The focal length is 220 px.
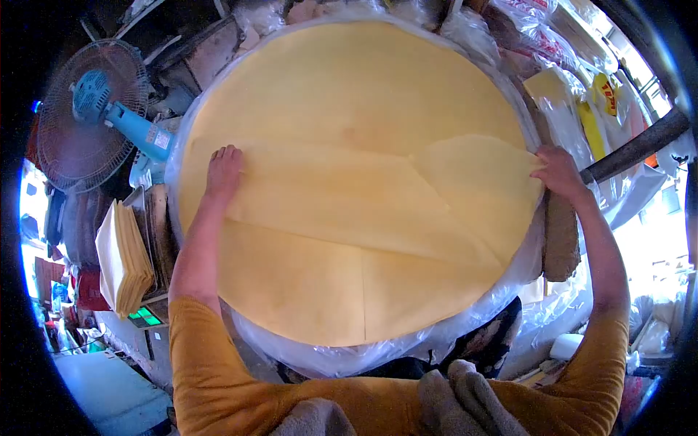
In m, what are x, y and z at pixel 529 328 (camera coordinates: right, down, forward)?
(0.677, 0.467, 0.628)

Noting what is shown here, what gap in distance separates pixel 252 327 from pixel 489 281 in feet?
1.561

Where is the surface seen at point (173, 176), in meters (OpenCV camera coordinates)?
(-0.448, -0.088, 0.384)

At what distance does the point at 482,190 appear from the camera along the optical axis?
0.414 meters

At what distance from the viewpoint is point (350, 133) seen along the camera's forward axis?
1.473ft

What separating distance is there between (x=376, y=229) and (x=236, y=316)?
32.4 centimetres

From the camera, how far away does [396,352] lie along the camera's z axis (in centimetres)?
38.0

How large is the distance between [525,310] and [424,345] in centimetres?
44.0

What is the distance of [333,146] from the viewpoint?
44.2cm

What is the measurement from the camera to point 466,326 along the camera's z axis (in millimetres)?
390

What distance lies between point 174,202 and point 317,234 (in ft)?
1.156

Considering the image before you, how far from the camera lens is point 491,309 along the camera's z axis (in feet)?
1.262

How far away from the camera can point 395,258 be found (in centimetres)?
40.2

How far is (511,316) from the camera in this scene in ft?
1.320

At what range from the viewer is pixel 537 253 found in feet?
1.297

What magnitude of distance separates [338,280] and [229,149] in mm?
332

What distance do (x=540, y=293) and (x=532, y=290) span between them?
1.78 inches

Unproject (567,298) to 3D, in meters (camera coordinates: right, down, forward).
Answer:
(0.897, 0.370, 0.609)
